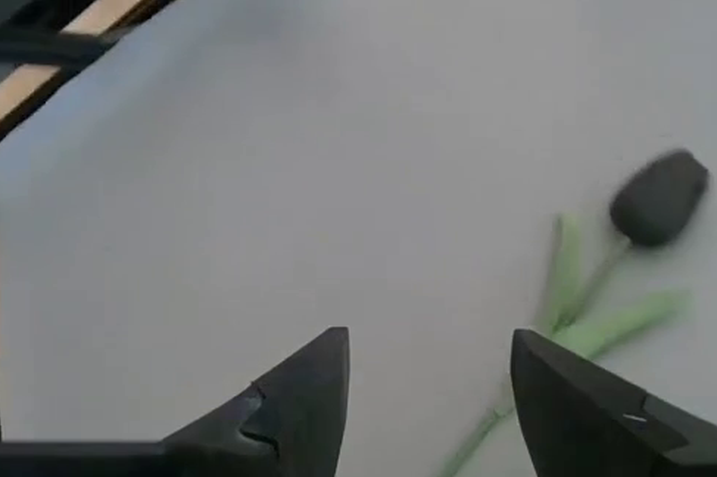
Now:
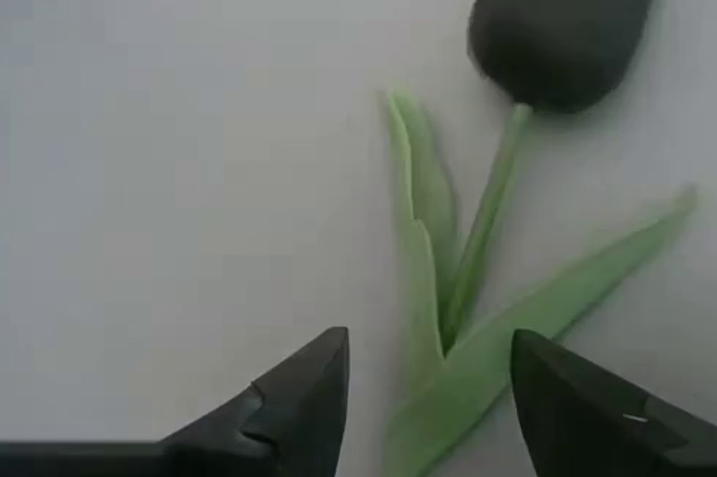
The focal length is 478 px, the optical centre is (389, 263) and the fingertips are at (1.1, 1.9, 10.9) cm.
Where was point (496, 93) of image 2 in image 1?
[615, 230]
